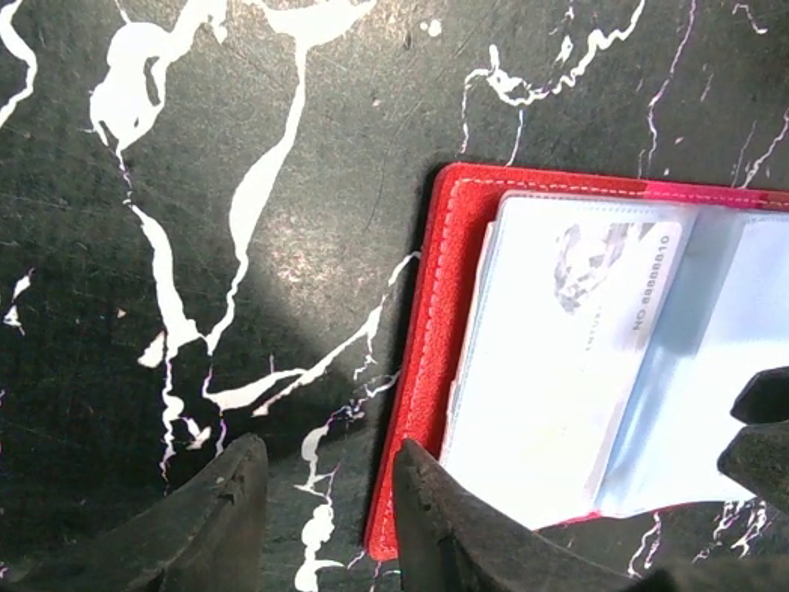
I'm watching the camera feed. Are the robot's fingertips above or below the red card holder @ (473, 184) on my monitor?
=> Below.
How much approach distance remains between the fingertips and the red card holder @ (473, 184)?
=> Approx. 3.6 cm.
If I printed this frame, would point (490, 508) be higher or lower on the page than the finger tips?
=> Lower.
